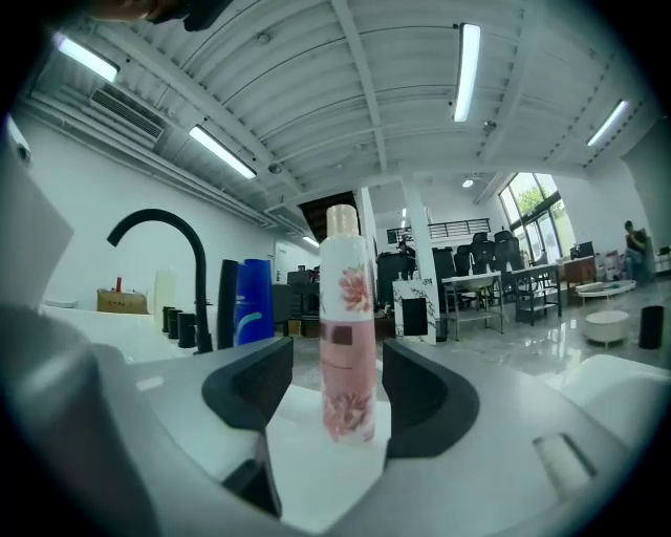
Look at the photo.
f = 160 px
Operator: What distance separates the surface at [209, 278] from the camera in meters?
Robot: Its depth is about 2.69 m.
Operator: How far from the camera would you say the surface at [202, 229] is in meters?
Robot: The camera is 2.58 m from the surface at [202, 229].
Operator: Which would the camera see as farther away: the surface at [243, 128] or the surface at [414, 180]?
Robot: It's the surface at [414, 180].
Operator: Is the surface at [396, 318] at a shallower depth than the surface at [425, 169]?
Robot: Yes.
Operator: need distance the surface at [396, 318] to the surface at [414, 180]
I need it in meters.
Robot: Around 2.25 m.
